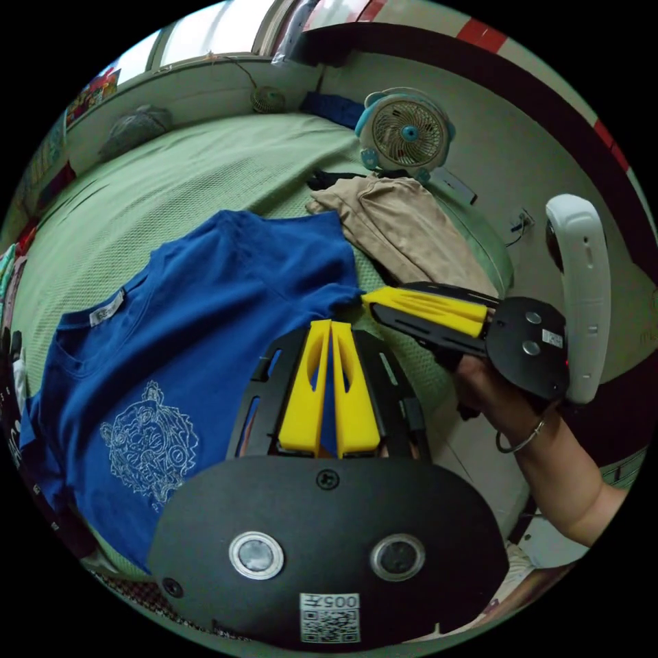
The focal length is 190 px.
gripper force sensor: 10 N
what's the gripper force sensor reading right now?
it reads 10 N
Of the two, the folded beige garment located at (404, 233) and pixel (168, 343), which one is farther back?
The folded beige garment located at (404, 233).
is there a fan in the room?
yes, there's a fan near the wall.
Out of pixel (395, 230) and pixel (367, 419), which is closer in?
Pixel (367, 419).
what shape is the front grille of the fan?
it's round
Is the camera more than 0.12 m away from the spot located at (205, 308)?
Yes.
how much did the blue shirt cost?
can't tell from a photo
